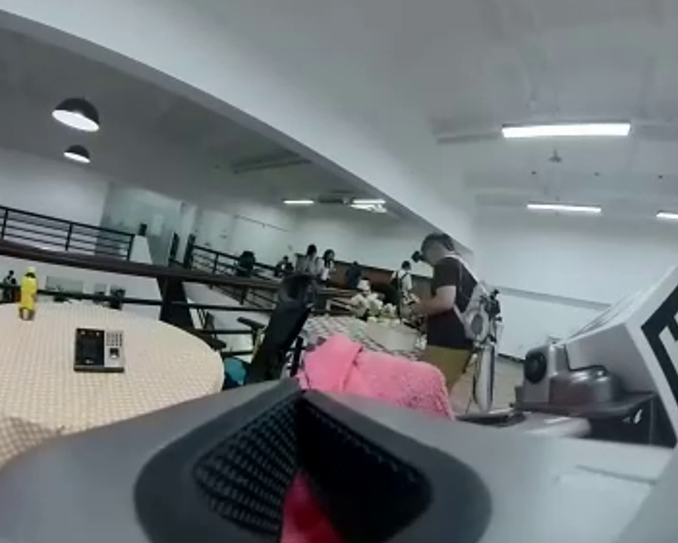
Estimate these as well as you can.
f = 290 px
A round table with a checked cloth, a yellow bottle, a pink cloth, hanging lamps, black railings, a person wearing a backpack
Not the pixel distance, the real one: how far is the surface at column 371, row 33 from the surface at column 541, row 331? About 21.1 ft.
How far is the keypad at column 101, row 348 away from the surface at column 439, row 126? About 16.6 ft.
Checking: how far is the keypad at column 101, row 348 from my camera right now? About 2.5 ft.
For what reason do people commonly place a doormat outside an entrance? To wipe dirt off shoes.
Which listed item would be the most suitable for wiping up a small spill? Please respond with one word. Cloth
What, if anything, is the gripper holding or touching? The gripper does not appear to be holding any object.
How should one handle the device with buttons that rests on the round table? Gently, without pressing its buttons.
